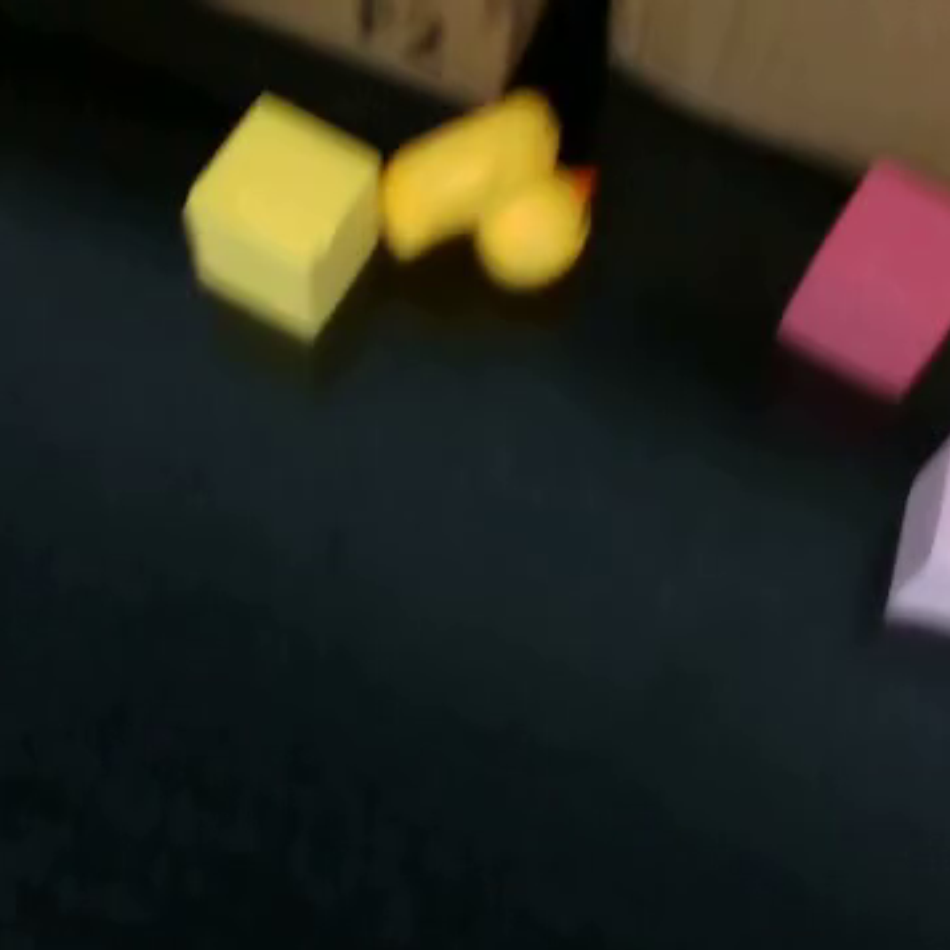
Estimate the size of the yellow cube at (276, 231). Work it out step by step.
Real size ~ 5.2 cm
Edge pixels: (239, 301), (332, 128)
Size in the image = sqrt((332 - 239)**2 + (301 - 128)**2) = 196 px
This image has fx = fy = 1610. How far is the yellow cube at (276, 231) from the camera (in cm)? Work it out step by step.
Depth = focal length * real size / size in the image = 1610 * 5.2 / 196 = 42.7 cm
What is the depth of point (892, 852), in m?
0.41
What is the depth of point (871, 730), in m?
0.42
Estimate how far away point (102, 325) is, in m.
0.44
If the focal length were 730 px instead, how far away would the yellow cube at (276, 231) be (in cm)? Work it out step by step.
Depth = focal length * real size / size in the image = 730 * 5.2 / 196 = 19.4 cm
